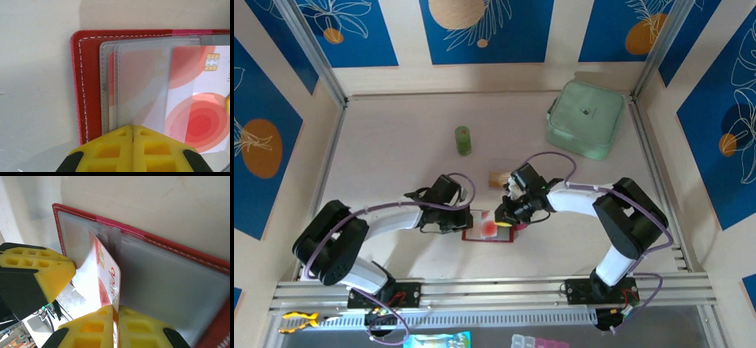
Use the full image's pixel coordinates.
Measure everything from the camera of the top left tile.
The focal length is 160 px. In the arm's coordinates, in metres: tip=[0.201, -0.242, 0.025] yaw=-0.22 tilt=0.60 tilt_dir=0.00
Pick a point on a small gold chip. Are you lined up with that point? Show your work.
Small gold chip: pixel (211, 62)
Going straight down, the gripper lands at: (124, 125)
Error right in the picture ≈ 0.053 m
Error up in the picture ≈ 0.037 m
Picture right, in the arm's axes = (cos(yaw), sin(yaw)) = (cos(-0.22), sin(-0.22)) = (0.976, -0.218)
Picture up, in the arm's axes = (-sin(yaw), cos(yaw)) = (0.218, 0.976)
Move = error right × picture right + error up × picture up = 0.053 × (0.976, -0.218) + 0.037 × (0.218, 0.976) = (0.060, 0.025) m
Target = tip + move = (0.201, -0.242) + (0.060, 0.025) = (0.261, -0.217) m
Distance to move = √(0.060² + 0.025²) = 0.065 m
Lined up (within 0.02 m)? 0.065 ≥ 0.02, so no
